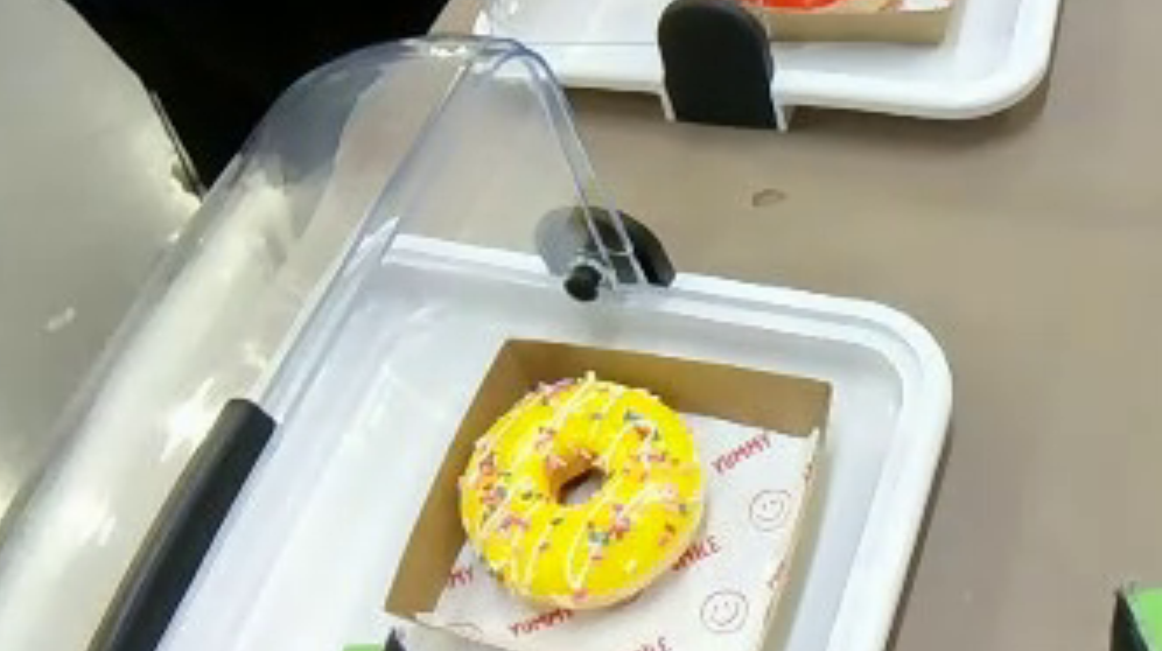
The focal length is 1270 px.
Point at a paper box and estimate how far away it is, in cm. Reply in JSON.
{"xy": [691, 631], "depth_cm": 45.1}
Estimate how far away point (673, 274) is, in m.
0.53
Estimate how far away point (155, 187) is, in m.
2.05
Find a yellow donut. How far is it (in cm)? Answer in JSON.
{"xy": [575, 554], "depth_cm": 45.0}
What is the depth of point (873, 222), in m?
0.57
